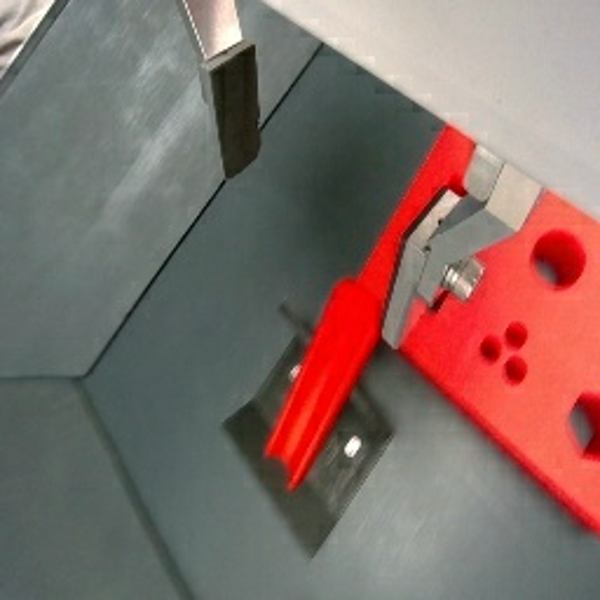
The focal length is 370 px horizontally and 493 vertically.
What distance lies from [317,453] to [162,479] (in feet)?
0.60

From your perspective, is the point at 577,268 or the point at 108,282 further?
the point at 108,282

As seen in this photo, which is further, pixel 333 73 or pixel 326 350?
pixel 333 73

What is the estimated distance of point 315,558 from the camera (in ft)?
1.10

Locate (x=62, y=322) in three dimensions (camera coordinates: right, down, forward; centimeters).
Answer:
(-26.7, 1.9, 41.9)

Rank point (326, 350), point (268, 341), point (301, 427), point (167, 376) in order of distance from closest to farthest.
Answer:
point (326, 350) → point (301, 427) → point (268, 341) → point (167, 376)

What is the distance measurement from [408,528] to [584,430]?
154mm

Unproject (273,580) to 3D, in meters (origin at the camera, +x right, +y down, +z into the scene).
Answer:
(-0.019, 0.198, 0.341)

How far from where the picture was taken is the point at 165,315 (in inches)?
16.97

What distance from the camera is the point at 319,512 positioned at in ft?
1.07

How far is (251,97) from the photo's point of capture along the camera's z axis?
140mm

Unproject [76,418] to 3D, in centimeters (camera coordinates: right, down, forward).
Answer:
(-24.9, 10.2, 41.6)

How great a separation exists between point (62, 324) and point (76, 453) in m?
0.11

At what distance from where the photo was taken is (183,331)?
42.0cm

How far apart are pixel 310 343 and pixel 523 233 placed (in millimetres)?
186

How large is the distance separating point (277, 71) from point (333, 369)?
0.29m

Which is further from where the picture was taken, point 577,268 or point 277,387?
point 277,387

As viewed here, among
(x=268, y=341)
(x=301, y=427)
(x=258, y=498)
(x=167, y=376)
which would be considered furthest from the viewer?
(x=167, y=376)

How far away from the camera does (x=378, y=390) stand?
0.35 m

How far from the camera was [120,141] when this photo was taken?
1.314 feet

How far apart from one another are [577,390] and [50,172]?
0.51 meters

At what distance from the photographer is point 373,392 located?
35.0cm

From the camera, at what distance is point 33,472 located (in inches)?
14.75
